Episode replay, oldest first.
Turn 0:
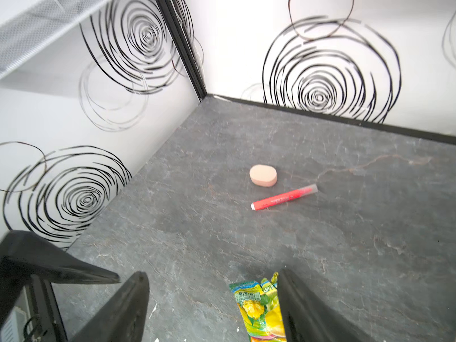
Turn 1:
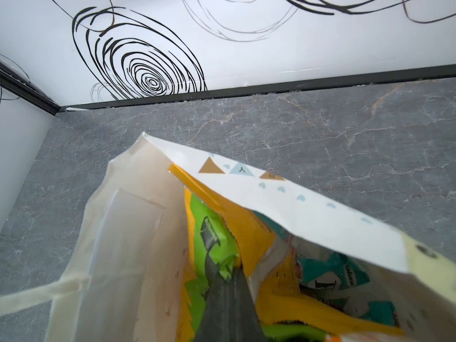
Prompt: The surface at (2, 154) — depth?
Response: approx. 22.2 in

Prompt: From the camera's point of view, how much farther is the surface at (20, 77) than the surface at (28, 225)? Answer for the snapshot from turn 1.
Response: approx. 3.7 in

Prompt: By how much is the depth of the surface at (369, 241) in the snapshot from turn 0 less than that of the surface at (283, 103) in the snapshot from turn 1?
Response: 2.1 in

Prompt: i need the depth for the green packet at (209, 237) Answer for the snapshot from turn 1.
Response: approx. 3.5 in

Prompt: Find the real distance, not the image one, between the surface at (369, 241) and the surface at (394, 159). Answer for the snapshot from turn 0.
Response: approx. 6.6 in

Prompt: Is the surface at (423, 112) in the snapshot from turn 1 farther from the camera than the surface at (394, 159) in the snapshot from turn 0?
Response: nope

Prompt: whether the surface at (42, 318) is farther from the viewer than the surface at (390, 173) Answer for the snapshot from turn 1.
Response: yep

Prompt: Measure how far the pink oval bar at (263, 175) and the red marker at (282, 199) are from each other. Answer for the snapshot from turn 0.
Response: approx. 2.5 in

